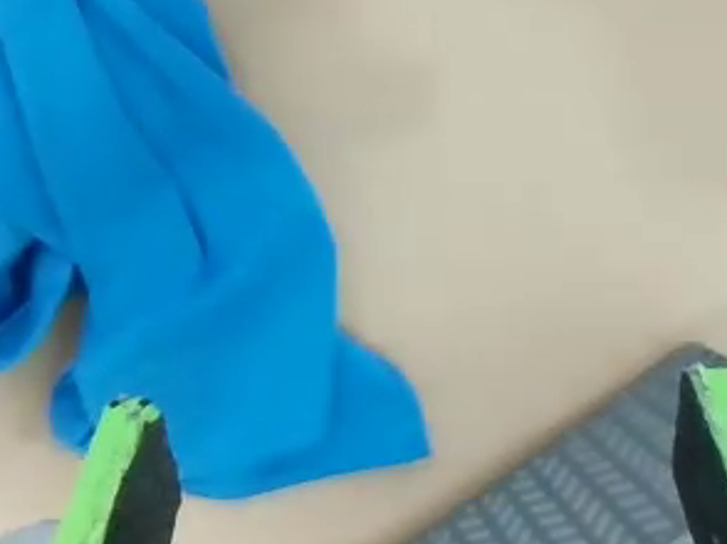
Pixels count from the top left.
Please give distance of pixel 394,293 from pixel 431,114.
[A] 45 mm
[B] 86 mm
B
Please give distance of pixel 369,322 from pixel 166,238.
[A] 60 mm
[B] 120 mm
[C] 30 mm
B
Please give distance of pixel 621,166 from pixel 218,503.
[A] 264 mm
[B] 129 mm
A
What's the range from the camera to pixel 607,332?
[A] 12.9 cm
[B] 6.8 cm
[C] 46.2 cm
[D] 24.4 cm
C
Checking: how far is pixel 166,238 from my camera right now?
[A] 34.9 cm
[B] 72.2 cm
A
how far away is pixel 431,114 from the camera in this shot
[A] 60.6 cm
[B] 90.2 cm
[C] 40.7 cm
C
